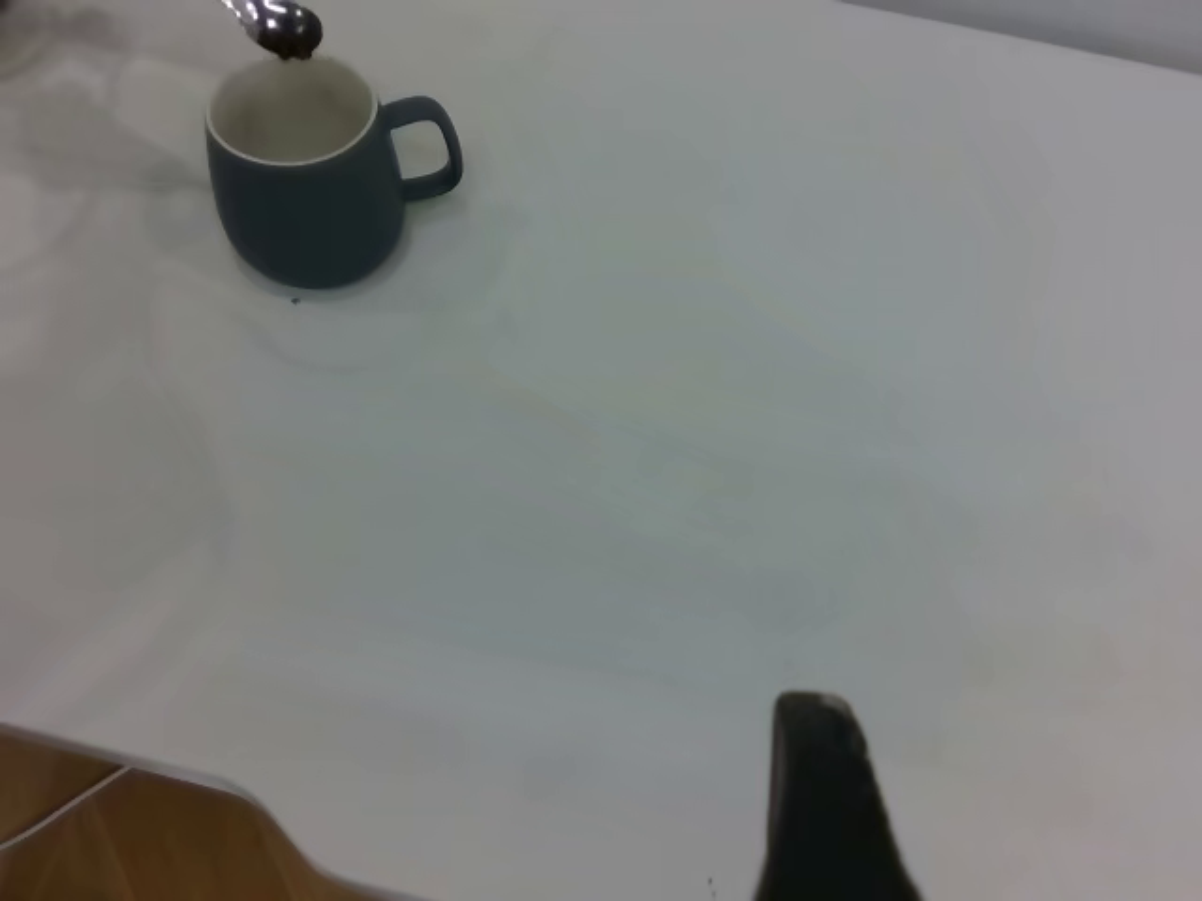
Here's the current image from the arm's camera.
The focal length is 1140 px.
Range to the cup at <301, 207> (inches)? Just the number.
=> 21.3
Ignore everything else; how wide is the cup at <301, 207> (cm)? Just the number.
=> 13.0
